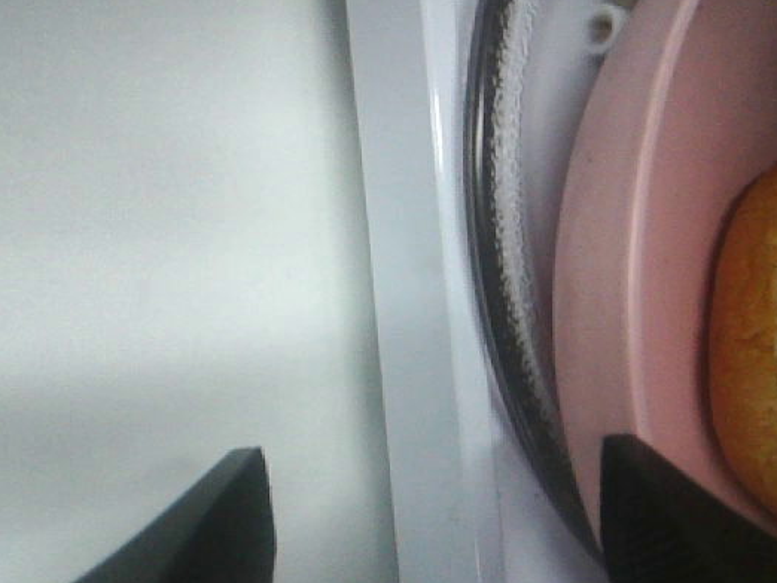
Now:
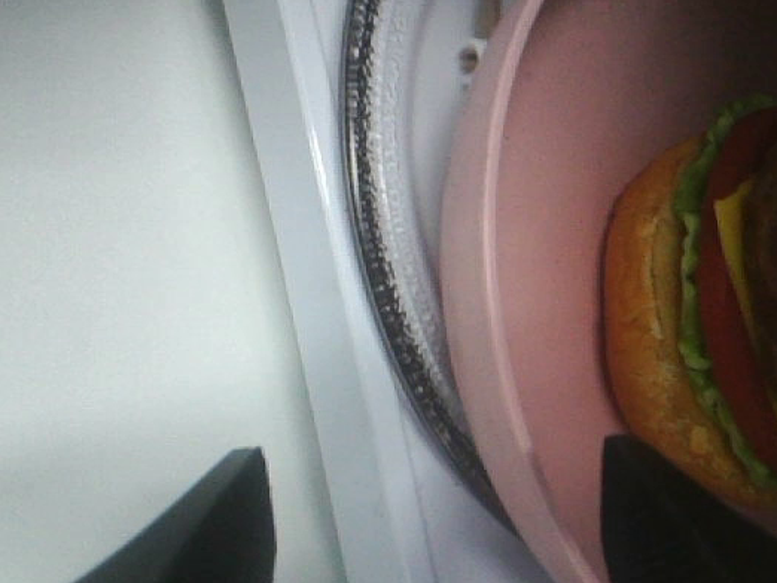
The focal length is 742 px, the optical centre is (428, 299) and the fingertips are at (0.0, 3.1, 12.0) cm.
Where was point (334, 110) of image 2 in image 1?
[461, 67]
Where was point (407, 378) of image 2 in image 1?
[505, 369]
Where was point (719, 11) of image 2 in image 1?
out of view
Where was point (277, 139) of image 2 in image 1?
[386, 97]
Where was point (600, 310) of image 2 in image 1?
[705, 321]
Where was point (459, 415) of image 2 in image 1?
[551, 420]
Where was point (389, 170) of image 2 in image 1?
[510, 136]
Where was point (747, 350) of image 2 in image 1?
out of view
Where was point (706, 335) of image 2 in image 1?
out of view
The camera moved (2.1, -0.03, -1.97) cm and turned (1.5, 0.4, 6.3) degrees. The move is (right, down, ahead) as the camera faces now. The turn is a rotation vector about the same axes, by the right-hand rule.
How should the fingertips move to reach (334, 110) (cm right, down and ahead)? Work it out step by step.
Match in image 1: (461, 67)
Lens distortion: small
With the camera's turn undone = (461, 67) rotated by (-1.5, -0.4, -6.3) degrees = (431, 86)
Parallax in x = 431 - 334 = 97 px
Pixels from centre = 431 - 428 = 3 px
Depth = (focal length · move right - pixels from centre · move ahead) / parallax = (742 · 2.1 - 3 · (-1.97)) / 97 = (1558.2 - (-5.91)) / 97 = 1564.11 / 97 = 16.1 cm
Right of the camera = (x - centre x) · depth / focal length = (334 - 428) · 16.1 / 742 = -2.0 cm
Down from the camera = (y - centre y) · depth / focal length = (110 - 299) · 16.1 / 742 = -4.1 cm
Offset = (right, down, depth) - fingertips = (-2.0, -4.1, 16.1) - (0.0, 3.1, 12.0) = (-2.0, -7.2, 4.1) cm
If I closed now, would that point be between the fingertips? no
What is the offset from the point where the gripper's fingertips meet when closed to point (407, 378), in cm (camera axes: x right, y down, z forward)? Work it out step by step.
Match in image 1: (505, 369)
Lens distortion: small
With the camera's turn undone = (505, 369) rotated by (-1.5, -0.4, -6.3) degrees = (508, 380)
Parallax in x = 508 - 407 = 101 px
Pixels from centre = 508 - 428 = 80 px
Depth = (focal length · move right - pixels from centre · move ahead) / parallax = (742 · 2.1 - 80 · (-1.97)) / 101 = (1558.2 - (-157.6)) / 101 = 1715.8 / 101 = 17.0 cm
Right of the camera = (x - centre x) · depth / focal length = (407 - 428) · 17.0 / 742 = -0.5 cm
Down from the camera = (y - centre y) · depth / focal length = (378 - 299) · 17.0 / 742 = 1.8 cm
Offset = (right, down, depth) - fingertips = (-0.5, 1.8, 17.0) - (0.0, 3.1, 12.0) = (-0.5, -1.3, 5.0) cm
If I closed now, would that point be between the fingertips? no
